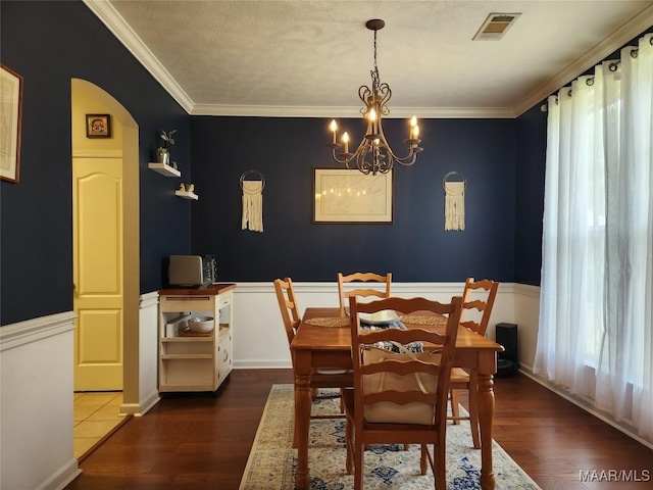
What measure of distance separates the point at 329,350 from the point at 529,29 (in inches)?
99.2

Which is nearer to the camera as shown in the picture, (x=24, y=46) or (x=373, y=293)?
(x=24, y=46)

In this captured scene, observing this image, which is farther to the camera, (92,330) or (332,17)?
(92,330)

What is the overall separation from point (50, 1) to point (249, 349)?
3.32 metres

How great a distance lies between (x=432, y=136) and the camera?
14.6ft

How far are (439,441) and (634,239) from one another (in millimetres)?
1879

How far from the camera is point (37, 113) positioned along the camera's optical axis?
78.0 inches

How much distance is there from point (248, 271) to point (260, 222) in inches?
21.2

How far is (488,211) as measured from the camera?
14.6 feet

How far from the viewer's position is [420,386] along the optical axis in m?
1.87

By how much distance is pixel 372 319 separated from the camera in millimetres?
2584

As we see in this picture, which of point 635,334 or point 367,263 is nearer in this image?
point 635,334

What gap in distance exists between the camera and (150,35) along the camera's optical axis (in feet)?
9.46

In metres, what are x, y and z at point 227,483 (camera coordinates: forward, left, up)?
(2.16, 0.52, -1.25)

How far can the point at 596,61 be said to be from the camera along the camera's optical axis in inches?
122

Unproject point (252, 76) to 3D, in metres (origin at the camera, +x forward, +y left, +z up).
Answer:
(3.58, 0.64, 1.47)

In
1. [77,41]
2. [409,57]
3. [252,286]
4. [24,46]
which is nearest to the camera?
[24,46]

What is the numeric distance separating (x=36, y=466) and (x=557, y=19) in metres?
3.87

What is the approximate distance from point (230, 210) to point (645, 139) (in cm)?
355

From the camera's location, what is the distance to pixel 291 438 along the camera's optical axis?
2656mm

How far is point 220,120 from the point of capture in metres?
4.41

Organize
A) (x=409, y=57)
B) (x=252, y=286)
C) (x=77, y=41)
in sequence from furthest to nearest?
(x=252, y=286) > (x=409, y=57) > (x=77, y=41)

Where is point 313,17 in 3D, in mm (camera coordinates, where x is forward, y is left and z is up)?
(2631, 81, 1450)
